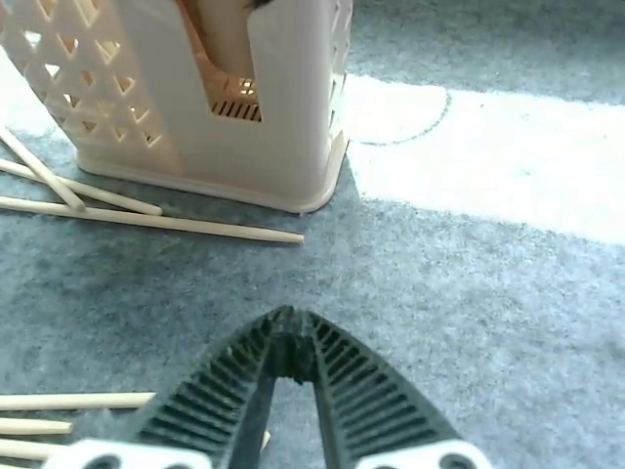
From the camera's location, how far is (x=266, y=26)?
140 mm

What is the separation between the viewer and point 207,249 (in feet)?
0.694

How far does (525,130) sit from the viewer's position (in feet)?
0.844

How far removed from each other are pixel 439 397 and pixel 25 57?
0.214 metres

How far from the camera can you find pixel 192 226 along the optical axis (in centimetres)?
21.3

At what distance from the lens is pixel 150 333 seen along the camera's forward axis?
18.9 centimetres

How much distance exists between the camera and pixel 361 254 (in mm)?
211

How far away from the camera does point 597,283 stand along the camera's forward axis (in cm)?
20.5

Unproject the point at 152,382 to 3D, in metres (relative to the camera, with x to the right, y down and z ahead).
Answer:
(-0.069, 0.059, 0.178)

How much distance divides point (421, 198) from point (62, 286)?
6.98 inches

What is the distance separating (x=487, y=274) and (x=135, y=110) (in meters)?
0.174

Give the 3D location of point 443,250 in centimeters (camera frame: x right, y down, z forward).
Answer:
(5.8, 0.7, 21.3)

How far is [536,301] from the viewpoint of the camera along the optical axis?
20.0cm

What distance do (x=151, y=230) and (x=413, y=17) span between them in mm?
236

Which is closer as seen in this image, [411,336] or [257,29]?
[257,29]

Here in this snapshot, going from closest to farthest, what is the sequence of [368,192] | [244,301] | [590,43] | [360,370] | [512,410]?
[360,370] → [512,410] → [244,301] → [368,192] → [590,43]

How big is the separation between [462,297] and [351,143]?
0.106m

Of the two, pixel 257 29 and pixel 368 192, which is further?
pixel 368 192

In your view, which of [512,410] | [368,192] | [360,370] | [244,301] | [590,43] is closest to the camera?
[360,370]

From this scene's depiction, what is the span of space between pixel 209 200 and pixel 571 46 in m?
0.265

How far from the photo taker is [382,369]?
0.100m

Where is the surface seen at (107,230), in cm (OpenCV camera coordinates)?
(-10.6, -0.3, 21.6)

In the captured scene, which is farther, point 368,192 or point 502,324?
point 368,192
